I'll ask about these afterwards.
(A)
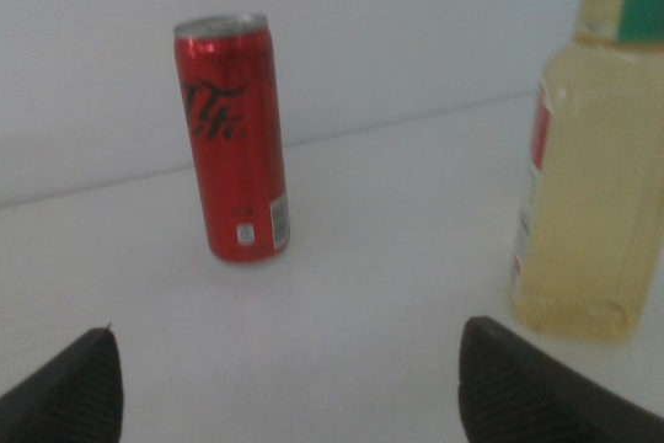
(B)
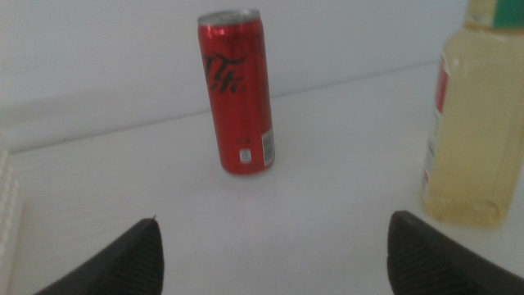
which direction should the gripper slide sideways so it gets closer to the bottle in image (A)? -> right
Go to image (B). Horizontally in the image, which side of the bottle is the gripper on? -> left
